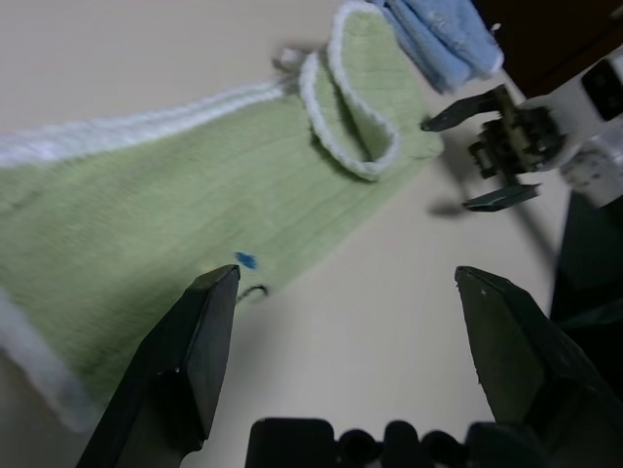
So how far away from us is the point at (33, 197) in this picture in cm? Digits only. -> 15
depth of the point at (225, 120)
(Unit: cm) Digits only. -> 22
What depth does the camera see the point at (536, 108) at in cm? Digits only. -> 32
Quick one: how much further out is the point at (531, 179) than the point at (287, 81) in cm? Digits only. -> 24
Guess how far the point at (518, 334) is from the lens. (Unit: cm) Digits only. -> 9
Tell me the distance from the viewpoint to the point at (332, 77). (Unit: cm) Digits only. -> 26
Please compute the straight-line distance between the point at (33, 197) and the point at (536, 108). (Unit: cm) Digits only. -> 36
